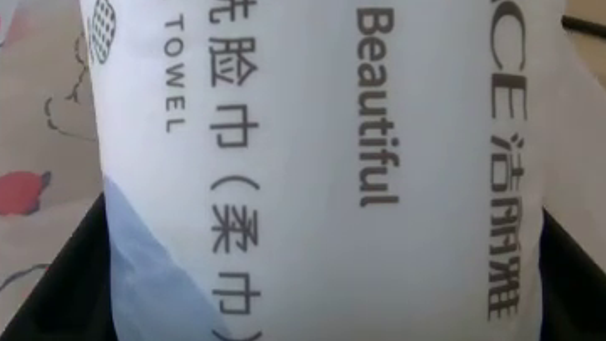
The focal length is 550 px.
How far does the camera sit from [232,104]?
69mm

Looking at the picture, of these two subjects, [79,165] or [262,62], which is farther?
[79,165]

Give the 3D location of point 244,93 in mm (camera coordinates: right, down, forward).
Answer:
(-8, -10, 69)

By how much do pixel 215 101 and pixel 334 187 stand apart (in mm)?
19

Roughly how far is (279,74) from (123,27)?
2.3 centimetres

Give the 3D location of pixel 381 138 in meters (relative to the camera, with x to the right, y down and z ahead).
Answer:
(0.010, -0.004, 0.069)

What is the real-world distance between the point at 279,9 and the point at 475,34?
2.5 cm

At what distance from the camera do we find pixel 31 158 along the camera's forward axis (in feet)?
0.840

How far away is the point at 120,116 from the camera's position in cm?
7.6

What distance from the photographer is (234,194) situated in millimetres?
69

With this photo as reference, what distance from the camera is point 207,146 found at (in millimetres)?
70

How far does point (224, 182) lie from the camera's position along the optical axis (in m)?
0.069

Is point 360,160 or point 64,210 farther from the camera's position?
point 64,210

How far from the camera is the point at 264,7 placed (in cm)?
6.8

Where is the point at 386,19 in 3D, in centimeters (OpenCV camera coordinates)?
(1.0, -1.9, 6.9)

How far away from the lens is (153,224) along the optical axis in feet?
0.241

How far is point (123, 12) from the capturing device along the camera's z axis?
0.242ft

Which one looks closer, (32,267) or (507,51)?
(507,51)
